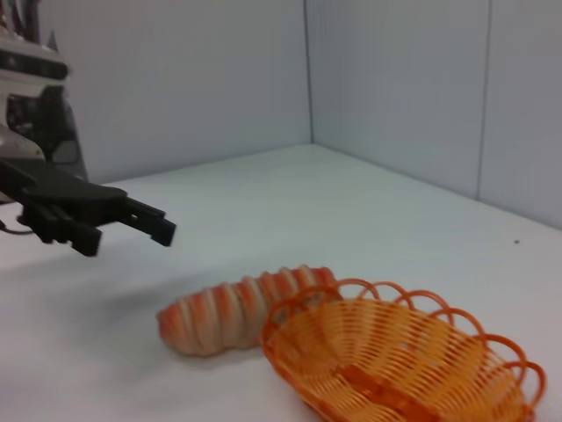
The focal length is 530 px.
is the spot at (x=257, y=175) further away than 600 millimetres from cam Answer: Yes.
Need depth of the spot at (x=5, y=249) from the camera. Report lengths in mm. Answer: 620 millimetres.
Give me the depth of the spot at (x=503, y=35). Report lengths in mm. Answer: 552 millimetres.
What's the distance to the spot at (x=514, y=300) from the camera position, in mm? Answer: 426 millimetres.
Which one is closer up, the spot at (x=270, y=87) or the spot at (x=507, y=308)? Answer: The spot at (x=507, y=308).
